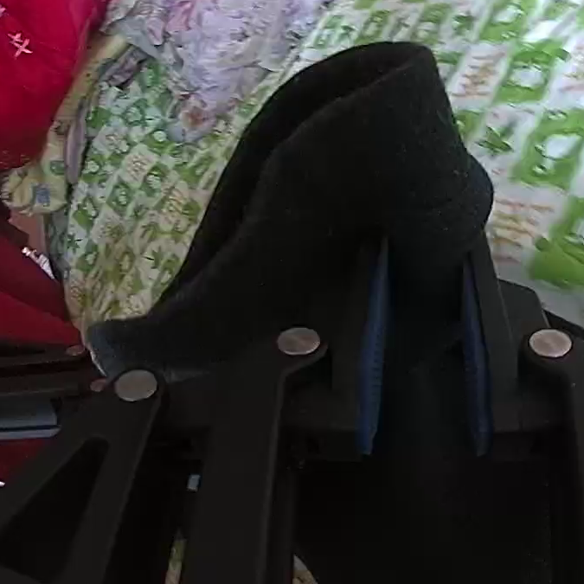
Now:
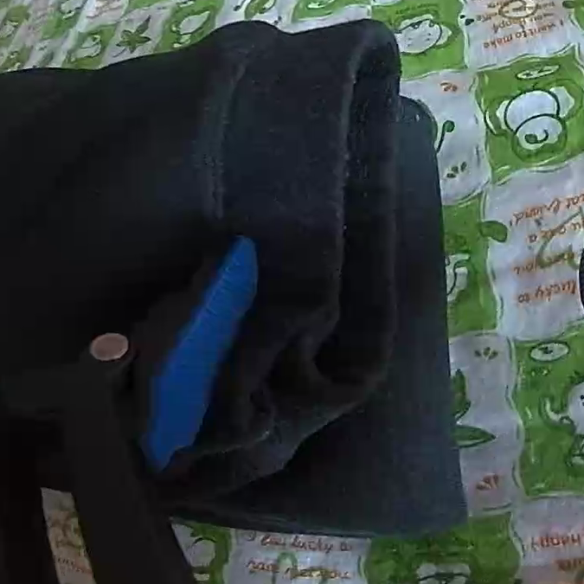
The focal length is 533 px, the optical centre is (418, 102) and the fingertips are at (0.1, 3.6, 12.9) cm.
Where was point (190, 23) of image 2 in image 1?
[558, 145]
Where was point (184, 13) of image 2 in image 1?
[552, 128]
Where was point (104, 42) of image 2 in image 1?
[465, 133]
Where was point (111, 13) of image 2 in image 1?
[476, 98]
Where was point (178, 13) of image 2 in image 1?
[546, 125]
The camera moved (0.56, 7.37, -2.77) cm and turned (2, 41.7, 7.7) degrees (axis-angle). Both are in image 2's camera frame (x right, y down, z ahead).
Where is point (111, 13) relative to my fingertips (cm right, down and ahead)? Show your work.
In image 1: (476, 98)
Lens distortion: too large to triangulate
Estimated depth ≈ 28.5 cm
Right of the camera ≈ -18.9 cm
Down from the camera ≈ -5.5 cm
Offset = (right, down, depth) − fingertips = (-18.9, -5.5, 28.5) − (0.1, 3.6, 12.9) = (-19.0, -9.1, 15.6) cm
Is that point where the fingertips would close? no
